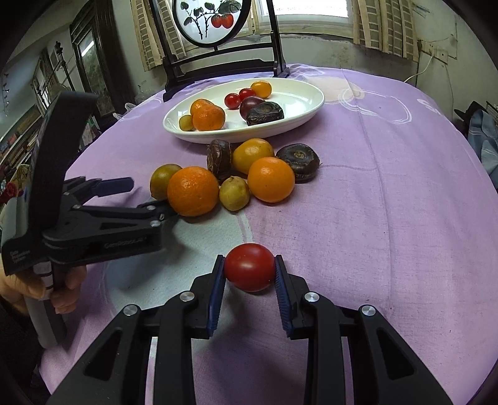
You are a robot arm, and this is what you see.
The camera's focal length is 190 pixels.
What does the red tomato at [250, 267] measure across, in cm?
Roughly 2.9 cm.
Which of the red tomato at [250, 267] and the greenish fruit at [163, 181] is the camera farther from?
The greenish fruit.
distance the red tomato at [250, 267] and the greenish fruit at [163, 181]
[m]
Roughly 0.122 m.
